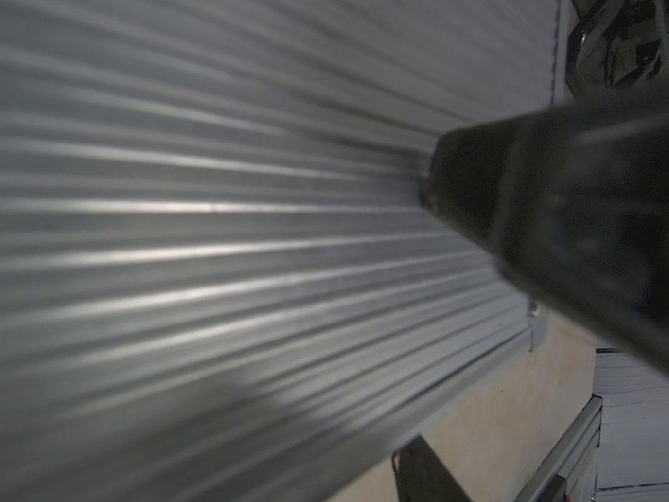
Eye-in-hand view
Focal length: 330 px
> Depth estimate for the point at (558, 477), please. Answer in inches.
Somewhere near 14.1 inches.
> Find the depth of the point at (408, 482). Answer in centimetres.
8.2 centimetres or so.
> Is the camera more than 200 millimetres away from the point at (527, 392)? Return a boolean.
True
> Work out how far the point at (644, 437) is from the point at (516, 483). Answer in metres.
Close to 0.367 metres.
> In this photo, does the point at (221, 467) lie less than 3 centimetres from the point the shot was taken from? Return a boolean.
False
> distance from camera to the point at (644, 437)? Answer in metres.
I'd say 0.526 metres.
